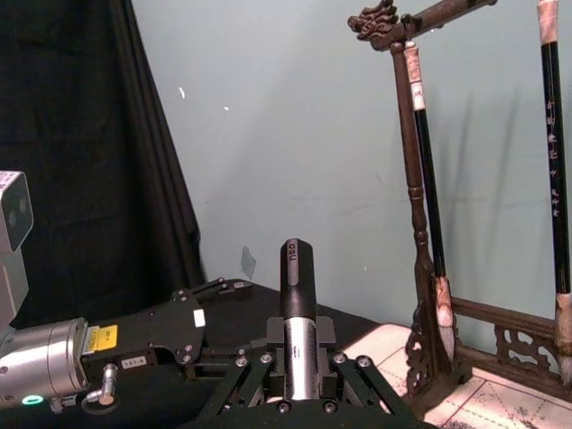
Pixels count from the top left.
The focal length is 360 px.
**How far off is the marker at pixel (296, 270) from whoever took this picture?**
173 mm.

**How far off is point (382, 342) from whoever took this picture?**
456 mm.

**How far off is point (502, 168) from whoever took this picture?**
348 mm.

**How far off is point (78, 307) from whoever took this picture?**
791 mm.

